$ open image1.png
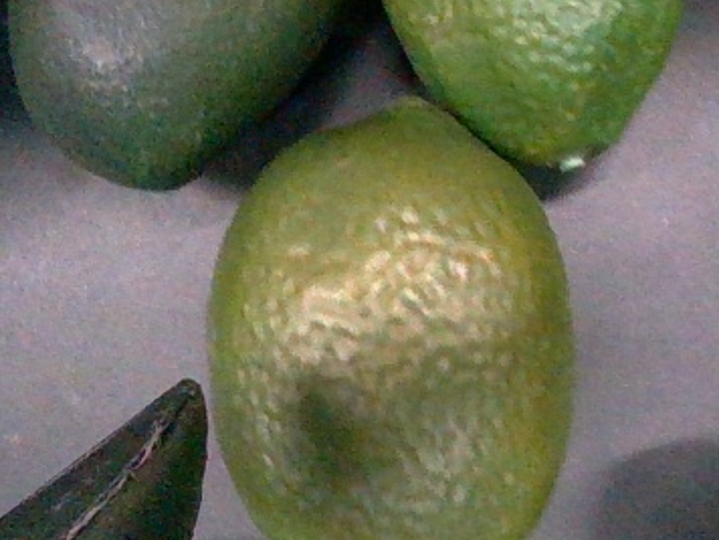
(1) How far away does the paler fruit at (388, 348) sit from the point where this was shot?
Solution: Approximately 12.6 cm
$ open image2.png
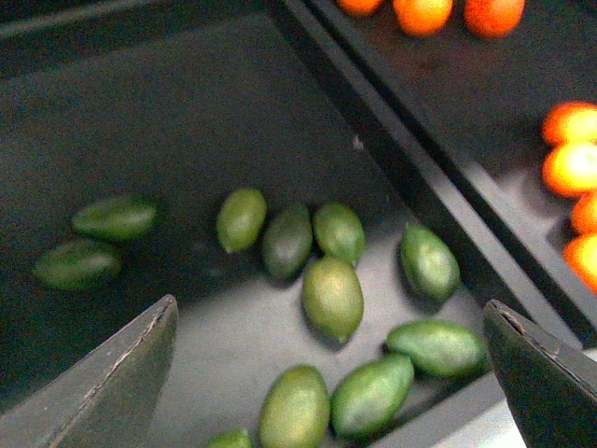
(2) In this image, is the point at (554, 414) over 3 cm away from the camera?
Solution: Yes
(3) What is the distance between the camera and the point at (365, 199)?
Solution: Approximately 48.9 cm
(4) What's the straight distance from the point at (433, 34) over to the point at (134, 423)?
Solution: Approximately 75.4 cm
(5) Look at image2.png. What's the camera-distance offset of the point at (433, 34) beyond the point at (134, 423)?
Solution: Approximately 58.2 cm
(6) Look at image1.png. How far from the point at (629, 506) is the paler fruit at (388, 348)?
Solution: Approximately 8.3 cm
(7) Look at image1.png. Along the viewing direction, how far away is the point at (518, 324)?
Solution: Approximately 13.0 cm
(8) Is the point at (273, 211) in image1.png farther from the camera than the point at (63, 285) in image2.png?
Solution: No
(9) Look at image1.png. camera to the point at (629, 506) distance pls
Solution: Approximately 17.3 cm
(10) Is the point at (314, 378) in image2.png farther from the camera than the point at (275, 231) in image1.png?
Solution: Yes
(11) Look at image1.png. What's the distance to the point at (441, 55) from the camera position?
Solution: Approximately 13.9 cm
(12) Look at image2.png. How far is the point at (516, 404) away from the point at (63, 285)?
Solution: Approximately 40.5 cm
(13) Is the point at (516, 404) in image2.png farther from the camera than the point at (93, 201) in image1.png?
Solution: No
